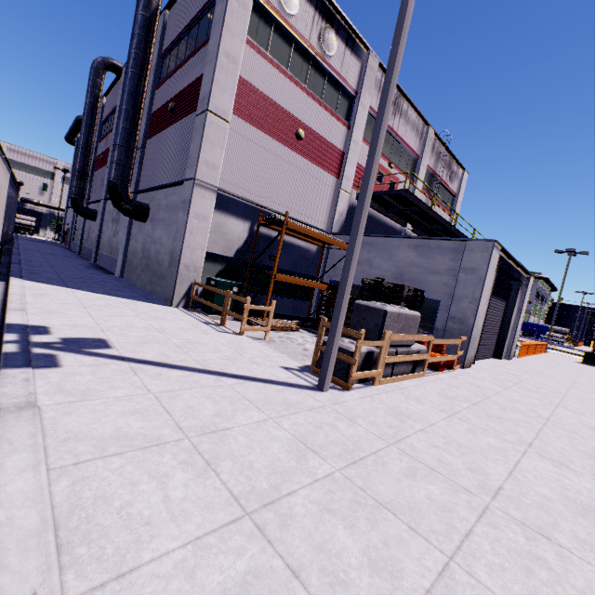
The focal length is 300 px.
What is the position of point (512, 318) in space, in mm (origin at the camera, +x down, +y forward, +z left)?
(1152, 16391, -11858)

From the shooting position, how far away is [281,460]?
133 inches

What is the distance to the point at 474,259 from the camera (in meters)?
11.3

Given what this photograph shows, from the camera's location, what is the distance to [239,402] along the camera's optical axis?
4.63 meters

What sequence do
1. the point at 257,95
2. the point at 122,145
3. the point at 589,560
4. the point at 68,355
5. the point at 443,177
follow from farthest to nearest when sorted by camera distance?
the point at 443,177 > the point at 122,145 > the point at 257,95 > the point at 68,355 > the point at 589,560

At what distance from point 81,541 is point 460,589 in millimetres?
2792

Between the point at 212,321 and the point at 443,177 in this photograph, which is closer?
the point at 212,321

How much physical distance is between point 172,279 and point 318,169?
923 centimetres

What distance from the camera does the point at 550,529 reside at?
10.4 feet

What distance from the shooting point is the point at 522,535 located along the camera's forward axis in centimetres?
299

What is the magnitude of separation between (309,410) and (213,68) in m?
12.3

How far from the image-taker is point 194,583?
6.32ft

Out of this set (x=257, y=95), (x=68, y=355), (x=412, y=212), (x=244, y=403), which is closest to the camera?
(x=244, y=403)

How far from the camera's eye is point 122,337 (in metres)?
6.59

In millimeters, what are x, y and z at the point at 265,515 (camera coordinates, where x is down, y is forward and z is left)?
(1891, 2580, 278)

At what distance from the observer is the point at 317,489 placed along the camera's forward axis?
9.98 ft

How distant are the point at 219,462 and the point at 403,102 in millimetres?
22984

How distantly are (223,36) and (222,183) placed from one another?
5031mm

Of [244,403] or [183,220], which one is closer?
[244,403]

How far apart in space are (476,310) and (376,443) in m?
8.99

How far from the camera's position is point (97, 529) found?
2.15 m

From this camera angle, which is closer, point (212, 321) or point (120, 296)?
point (212, 321)

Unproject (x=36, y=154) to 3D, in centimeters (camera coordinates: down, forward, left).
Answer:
(-2664, 5553, 4868)
